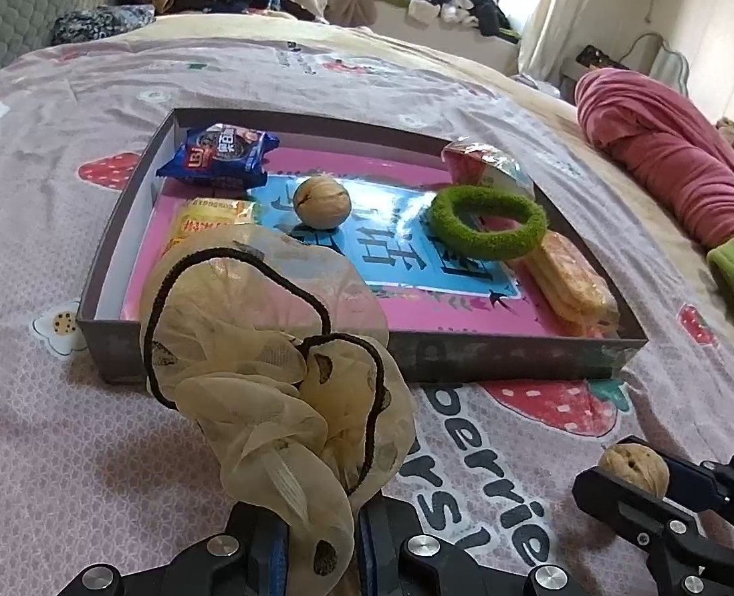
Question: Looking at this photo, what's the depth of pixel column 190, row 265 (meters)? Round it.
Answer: Maybe 0.09 m.

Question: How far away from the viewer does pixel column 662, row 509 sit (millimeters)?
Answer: That's 104 mm.

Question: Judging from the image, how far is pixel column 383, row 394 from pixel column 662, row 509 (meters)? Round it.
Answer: Around 0.11 m.

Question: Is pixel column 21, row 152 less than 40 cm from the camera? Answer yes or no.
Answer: yes

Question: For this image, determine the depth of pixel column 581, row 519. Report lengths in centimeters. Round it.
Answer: 14 cm.

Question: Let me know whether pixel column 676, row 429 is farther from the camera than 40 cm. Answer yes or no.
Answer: no

